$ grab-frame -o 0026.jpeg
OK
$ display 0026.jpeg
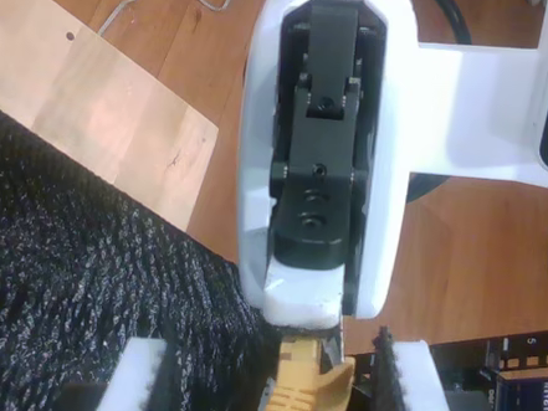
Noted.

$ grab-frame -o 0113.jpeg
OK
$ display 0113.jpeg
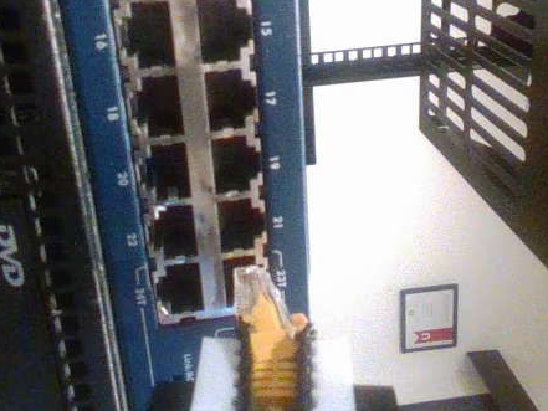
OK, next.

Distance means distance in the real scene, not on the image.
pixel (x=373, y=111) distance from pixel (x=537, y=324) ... 103 cm
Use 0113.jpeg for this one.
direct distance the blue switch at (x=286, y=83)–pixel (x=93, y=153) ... 4 cm
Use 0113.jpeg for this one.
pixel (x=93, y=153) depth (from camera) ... 15 cm
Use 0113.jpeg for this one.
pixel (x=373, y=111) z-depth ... 259 cm
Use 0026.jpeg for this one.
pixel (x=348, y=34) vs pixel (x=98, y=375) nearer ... pixel (x=348, y=34)
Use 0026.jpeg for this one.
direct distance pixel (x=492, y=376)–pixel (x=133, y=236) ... 32 cm
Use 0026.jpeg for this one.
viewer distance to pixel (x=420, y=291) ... 282 cm
